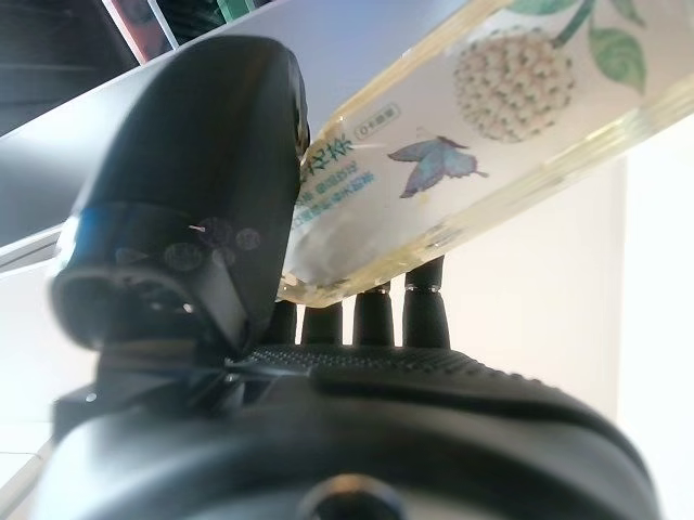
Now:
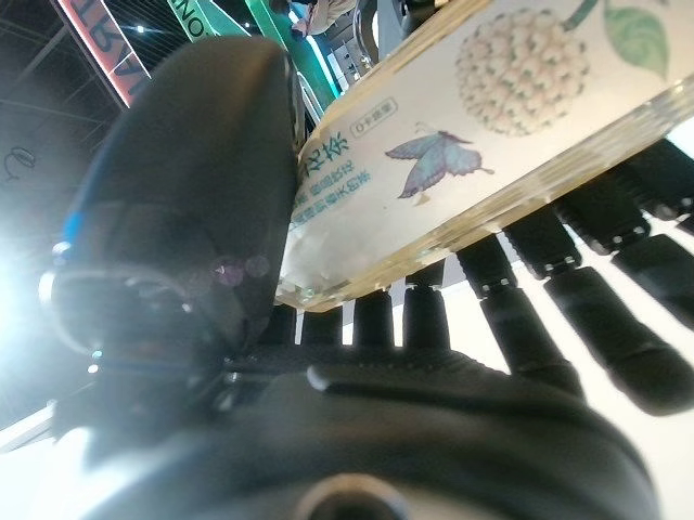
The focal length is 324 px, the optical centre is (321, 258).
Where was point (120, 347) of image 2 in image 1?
moved
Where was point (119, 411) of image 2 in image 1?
moved
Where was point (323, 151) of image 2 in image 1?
moved
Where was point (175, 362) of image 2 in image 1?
moved
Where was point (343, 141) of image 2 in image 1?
moved
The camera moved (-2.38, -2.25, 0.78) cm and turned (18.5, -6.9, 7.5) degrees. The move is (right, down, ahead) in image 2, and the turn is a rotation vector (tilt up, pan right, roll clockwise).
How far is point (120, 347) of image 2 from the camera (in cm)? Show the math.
In image 1: it moved, so can't triangulate
Estimated depth ≈ 5.4 cm
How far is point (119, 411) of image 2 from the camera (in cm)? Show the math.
In image 1: it moved, so can't triangulate
Estimated depth ≈ 5.2 cm
